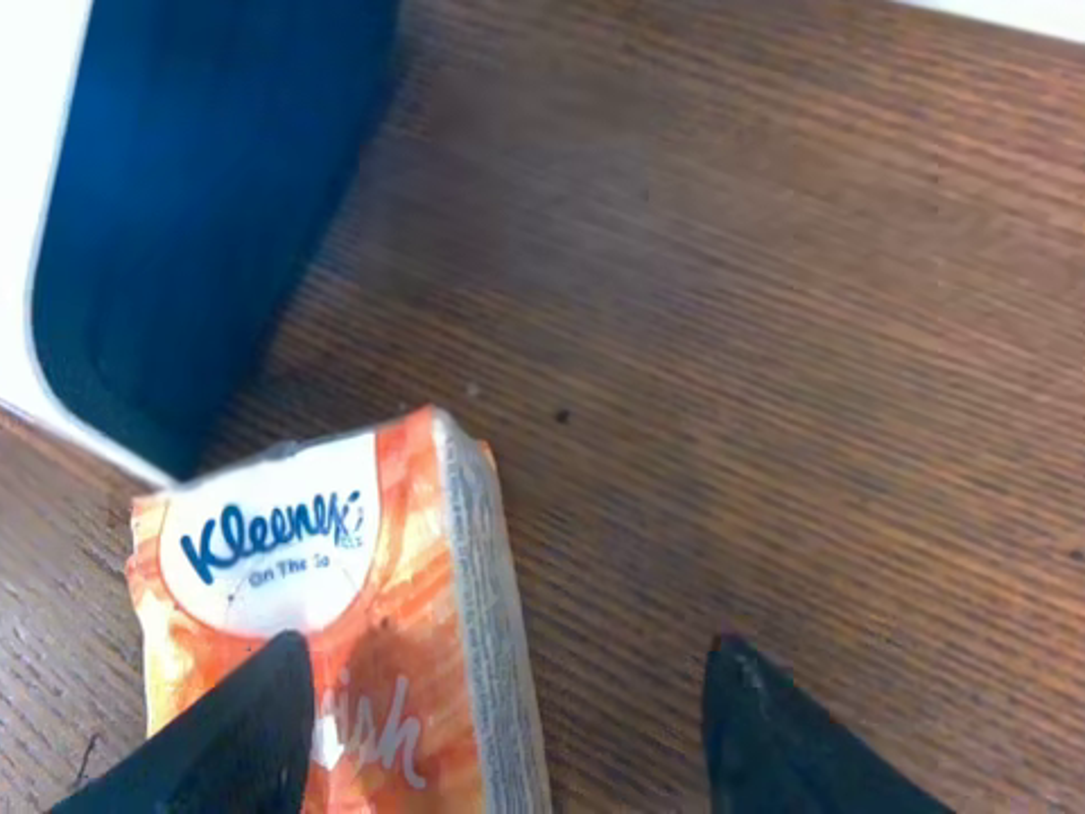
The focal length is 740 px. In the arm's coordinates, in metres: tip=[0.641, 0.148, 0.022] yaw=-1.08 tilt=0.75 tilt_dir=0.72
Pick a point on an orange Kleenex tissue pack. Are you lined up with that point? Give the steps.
Orange Kleenex tissue pack: pixel (346, 577)
Going straight down, the gripper lands at: (496, 673)
Error right in the image ≈ -0.019 m
Error up in the image ≈ 0.011 m
Image right, in the arm's axes = (cos(yaw), sin(yaw)) = (cos(-1.08), sin(-1.08)) = (0.471, -0.882)
Image up, in the arm's axes = (-sin(yaw), cos(yaw)) = (0.882, 0.471)
Move = error right × image right + error up × image up = -0.019 × (0.471, -0.882) + 0.011 × (0.882, 0.471) = (0.001, 0.022) m
Target = tip + move = (0.641, 0.148) + (0.001, 0.022) = (0.642, 0.170) m
Distance to move = √(0.001² + 0.022²) = 0.022 m
Lined up (within 0.02 m)? 0.022 ≥ 0.02, so no
